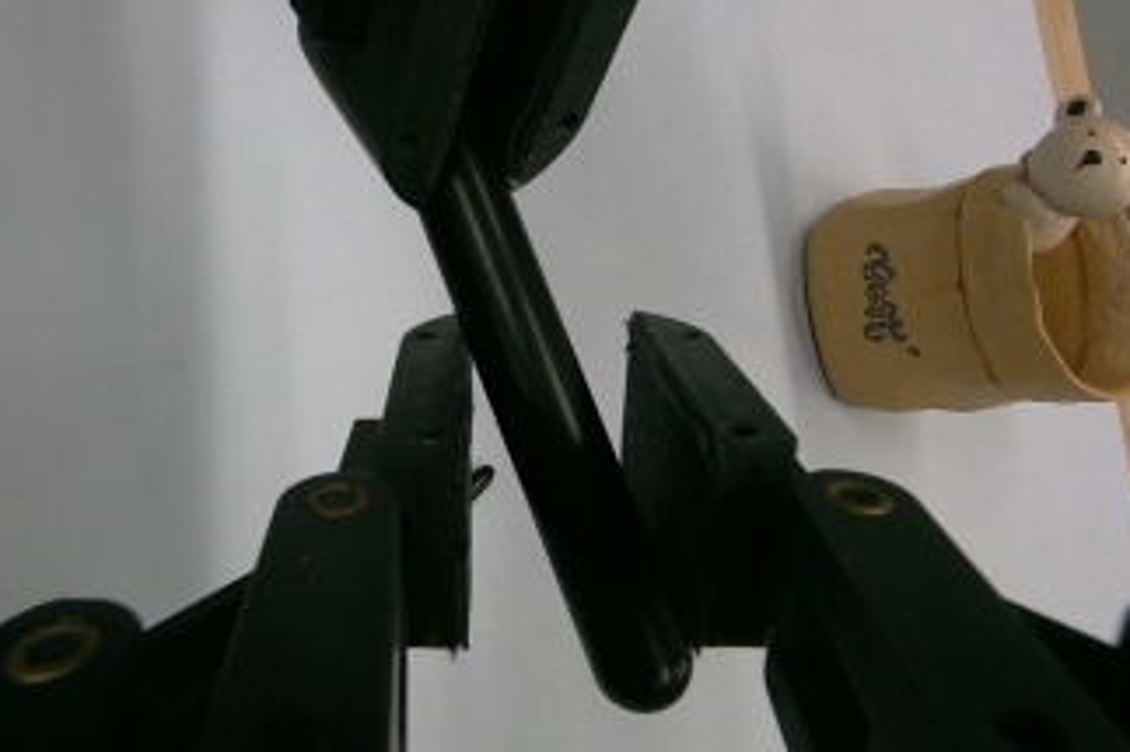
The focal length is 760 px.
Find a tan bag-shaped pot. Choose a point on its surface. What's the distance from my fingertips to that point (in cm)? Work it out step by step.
Where the fingertips would meet: pixel (544, 376), depth ≈ 11.2 cm
Tan bag-shaped pot: pixel (963, 323), depth ≈ 22.6 cm
Ahead = object depth - fingertip depth = 22.6 - 11.2 = 11.4 cm
Right of the fingertips ≈ 13.5 cm
Down from the fingertips ≈ -0.9 cm
Distance = sqrt(ahead^2 + right^2 + down^2) = sqrt(11.4^2 + 13.5^2 + (-0.9)^2) = 17.7 cm
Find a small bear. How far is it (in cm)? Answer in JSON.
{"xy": [1089, 169], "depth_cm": 20.3}
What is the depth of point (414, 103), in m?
0.081
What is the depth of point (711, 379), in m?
0.083
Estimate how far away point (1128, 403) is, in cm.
41.7
